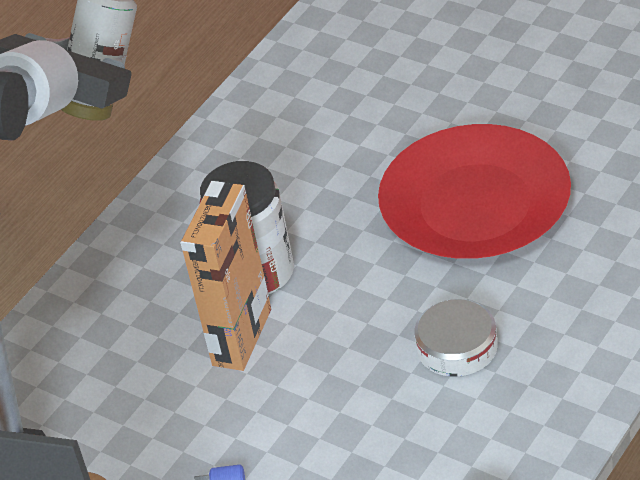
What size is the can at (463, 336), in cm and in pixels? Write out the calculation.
Physical size ≈ 8.3 cm
Opposite edges: (416, 343), (496, 332)
Size in pixels = √((496 - 416)² + (343 - 332)²) = 81 px
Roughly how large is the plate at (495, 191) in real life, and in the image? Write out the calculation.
Physical size ≈ 21.2 cm
Opposite edges: (379, 191), (569, 191)
Size in pixels = 569 - 379 = 190 px
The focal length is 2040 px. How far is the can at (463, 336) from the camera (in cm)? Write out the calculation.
Distance = focal length · physical size / size in pixels = 2040 · 8.3 / 81 = 209.0 cm
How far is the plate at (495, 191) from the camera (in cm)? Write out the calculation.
Distance = focal length · physical size / size in pixels = 2040 · 21.2 / 190 = 227.6 cm
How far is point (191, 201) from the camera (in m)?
2.35
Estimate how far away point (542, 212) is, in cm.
224.7
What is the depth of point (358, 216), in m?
2.30
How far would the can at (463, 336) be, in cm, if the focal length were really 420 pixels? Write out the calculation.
Distance = focal length · physical size / size in pixels = 420 · 8.3 / 81 = 43.0 cm
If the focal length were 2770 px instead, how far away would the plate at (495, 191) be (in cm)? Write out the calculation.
Distance = focal length · physical size / size in pixels = 2770 · 21.2 / 190 = 309.1 cm
